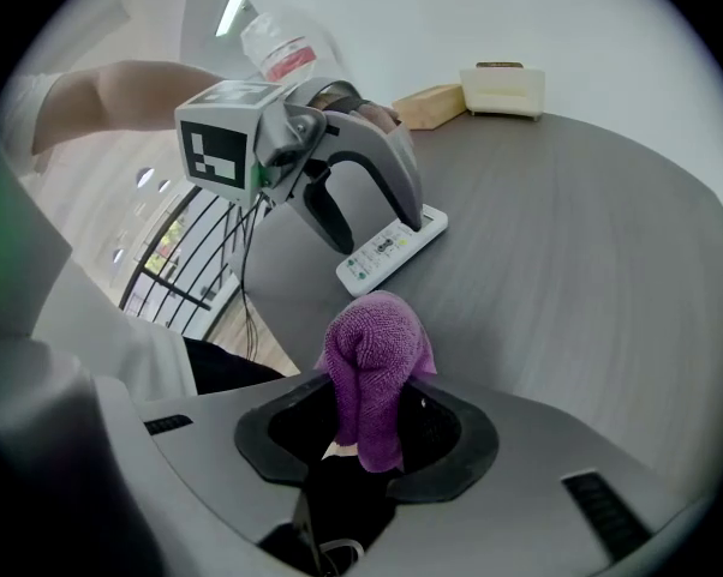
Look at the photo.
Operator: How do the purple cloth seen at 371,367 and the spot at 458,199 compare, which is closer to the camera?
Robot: The purple cloth seen at 371,367
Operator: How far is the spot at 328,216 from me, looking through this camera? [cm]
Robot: Around 16.9 centimetres
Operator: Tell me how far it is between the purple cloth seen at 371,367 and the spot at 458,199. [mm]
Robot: Around 227 millimetres
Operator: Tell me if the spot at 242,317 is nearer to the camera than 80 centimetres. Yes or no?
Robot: No
